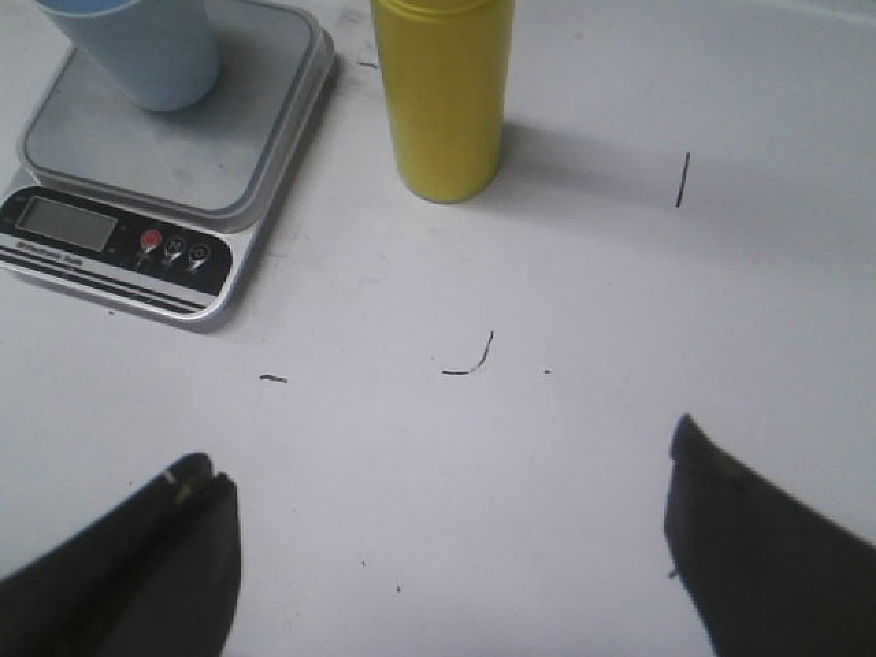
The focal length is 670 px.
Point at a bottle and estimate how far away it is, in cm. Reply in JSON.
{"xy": [442, 48], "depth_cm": 28.0}
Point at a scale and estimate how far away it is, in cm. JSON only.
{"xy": [134, 208], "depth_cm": 38.2}
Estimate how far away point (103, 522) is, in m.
0.089
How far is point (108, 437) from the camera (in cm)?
35.6
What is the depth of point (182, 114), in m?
0.382
